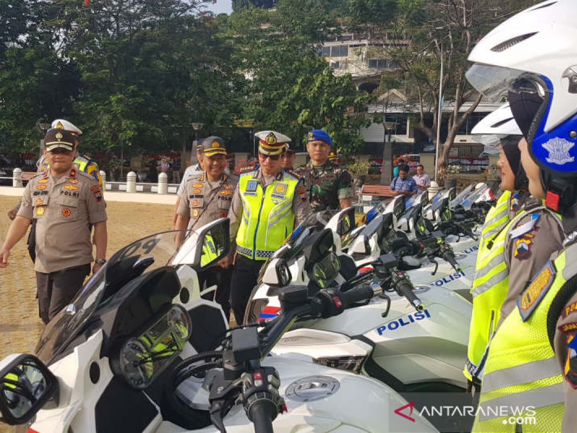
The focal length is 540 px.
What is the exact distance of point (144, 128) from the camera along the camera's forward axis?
3175cm

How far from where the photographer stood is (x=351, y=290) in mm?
1718

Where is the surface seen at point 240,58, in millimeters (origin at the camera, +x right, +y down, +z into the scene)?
(-3206, -10543, 36261)

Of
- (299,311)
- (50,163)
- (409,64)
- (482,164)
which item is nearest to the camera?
(299,311)

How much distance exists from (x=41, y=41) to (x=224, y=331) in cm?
3859

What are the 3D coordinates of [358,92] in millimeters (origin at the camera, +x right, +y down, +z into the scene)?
(4070, -7185, 31470)

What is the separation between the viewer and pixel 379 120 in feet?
102

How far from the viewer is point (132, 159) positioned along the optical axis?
121 ft

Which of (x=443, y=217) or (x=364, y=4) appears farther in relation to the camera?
(x=364, y=4)

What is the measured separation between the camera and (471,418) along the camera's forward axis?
7.06 ft

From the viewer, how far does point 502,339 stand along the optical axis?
1.28 meters

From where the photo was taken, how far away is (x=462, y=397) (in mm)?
2384

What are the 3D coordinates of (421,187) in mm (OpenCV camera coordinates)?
(3312, -721, 13527)

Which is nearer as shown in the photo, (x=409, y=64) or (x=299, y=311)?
(x=299, y=311)

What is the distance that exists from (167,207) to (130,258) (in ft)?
62.1

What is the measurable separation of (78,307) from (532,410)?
1.19m

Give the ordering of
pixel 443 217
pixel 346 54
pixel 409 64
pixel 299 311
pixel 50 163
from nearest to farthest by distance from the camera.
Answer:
pixel 299 311
pixel 50 163
pixel 443 217
pixel 409 64
pixel 346 54

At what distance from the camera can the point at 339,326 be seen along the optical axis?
293 centimetres

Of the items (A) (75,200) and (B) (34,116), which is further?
(B) (34,116)

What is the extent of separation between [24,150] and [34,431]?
36977 mm

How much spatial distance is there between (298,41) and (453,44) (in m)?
11.2

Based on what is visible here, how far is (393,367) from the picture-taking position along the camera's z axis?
9.72 feet

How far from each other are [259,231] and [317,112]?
27.0 m
